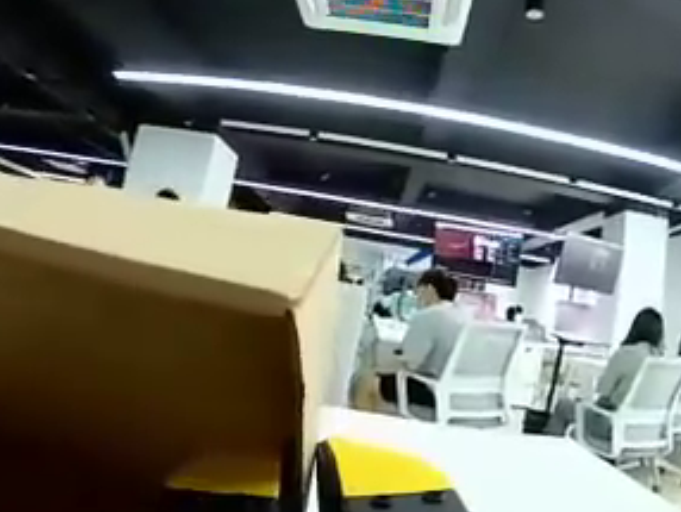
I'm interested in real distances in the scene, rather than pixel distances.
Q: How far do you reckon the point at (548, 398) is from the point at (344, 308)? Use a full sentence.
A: From the point at (548, 398) to the point at (344, 308) it is 291 centimeters.
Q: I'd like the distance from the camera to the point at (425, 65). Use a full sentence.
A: The camera is separated from the point at (425, 65) by 338 centimeters.
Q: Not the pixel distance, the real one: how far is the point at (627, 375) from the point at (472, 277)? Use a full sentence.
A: The direct distance between the point at (627, 375) and the point at (472, 277) works out to 128 centimeters.
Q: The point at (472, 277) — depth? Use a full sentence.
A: The range from the camera to the point at (472, 277) is 331 centimeters.
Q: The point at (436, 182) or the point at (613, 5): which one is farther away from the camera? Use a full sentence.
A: When the point at (436, 182) and the point at (613, 5) are compared by camera distance, the farther is the point at (436, 182).
